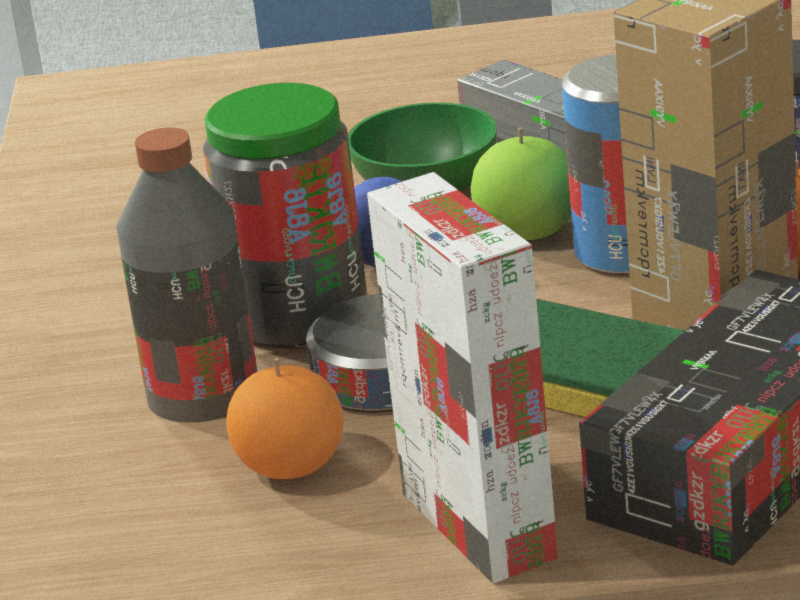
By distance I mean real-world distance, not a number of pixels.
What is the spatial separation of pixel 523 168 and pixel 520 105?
142mm

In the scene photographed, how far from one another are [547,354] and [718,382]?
0.460ft

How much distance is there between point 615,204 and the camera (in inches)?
56.10

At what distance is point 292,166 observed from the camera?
4.438 ft

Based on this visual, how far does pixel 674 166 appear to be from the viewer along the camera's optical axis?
51.79 inches

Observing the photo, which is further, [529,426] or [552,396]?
[552,396]

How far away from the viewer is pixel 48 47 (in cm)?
402.9

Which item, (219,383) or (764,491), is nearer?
(764,491)

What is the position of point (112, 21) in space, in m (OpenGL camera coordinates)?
(-0.496, 0.481, -4.106)

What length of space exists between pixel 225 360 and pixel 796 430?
330mm

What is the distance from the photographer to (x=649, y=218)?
134.7 centimetres

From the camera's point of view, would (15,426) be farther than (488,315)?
Yes

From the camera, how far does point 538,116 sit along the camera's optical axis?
159.2 centimetres

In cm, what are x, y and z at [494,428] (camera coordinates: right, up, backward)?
(4.5, -6.2, -114.3)

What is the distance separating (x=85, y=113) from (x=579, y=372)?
587 mm

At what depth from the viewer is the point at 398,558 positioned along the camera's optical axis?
121.1cm

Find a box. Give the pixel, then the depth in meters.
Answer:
[465, 373], 1.131 meters

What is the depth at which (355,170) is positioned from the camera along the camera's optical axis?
1624mm
